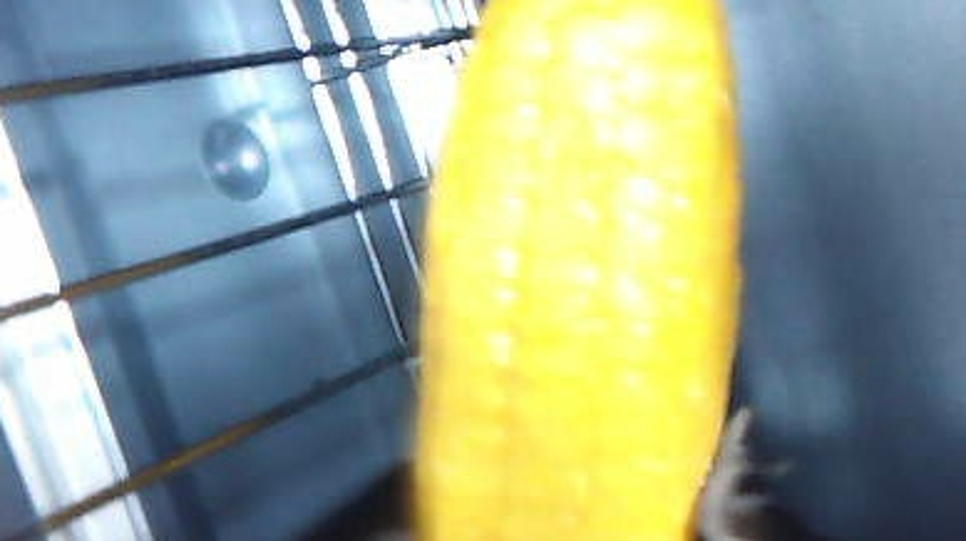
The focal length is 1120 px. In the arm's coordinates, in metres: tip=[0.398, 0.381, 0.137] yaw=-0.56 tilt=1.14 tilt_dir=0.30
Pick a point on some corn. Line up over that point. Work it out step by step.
Corn: pixel (574, 428)
Going straight down, the gripper lands at: (567, 490)
Offset right in the image ≈ -0.023 m
Offset up in the image ≈ 0.001 m
Image right, in the arm's axes = (cos(yaw), sin(yaw)) = (cos(-0.56), sin(-0.56)) = (0.847, -0.531)
Image up, in the arm's axes = (-sin(yaw), cos(yaw)) = (0.531, 0.847)
Move = offset right × image right + offset up × image up = -0.023 × (0.847, -0.531) + 0.001 × (0.531, 0.847) = (-0.019, 0.013) m
Target = tip + move = (0.398, 0.381) + (-0.019, 0.013) = (0.379, 0.394) m
Length of the move = √((-0.019)² + 0.013²) = 0.023 m
Lined up before moving (within 0.02 m)? 0.023 ≥ 0.02, so no
